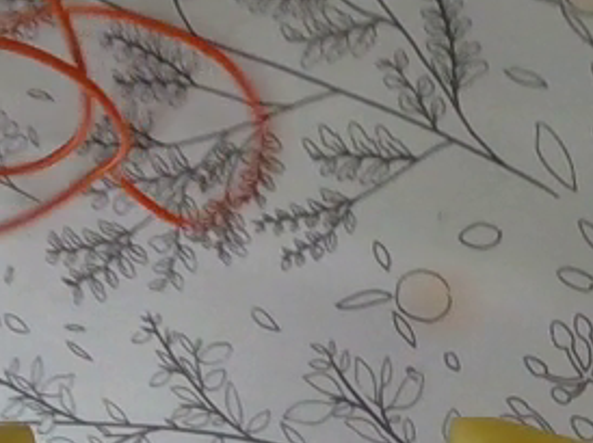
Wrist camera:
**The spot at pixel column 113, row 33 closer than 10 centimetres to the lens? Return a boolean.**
false

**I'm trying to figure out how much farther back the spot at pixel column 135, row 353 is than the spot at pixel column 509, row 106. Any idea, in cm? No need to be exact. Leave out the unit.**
2

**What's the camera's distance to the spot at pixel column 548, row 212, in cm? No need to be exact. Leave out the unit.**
14

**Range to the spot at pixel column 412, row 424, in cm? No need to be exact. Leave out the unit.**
15

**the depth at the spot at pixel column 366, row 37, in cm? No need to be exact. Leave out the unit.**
14

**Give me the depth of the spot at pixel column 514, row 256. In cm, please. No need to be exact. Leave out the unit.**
14

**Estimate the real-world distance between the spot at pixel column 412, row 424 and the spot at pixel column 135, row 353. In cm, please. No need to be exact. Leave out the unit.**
5

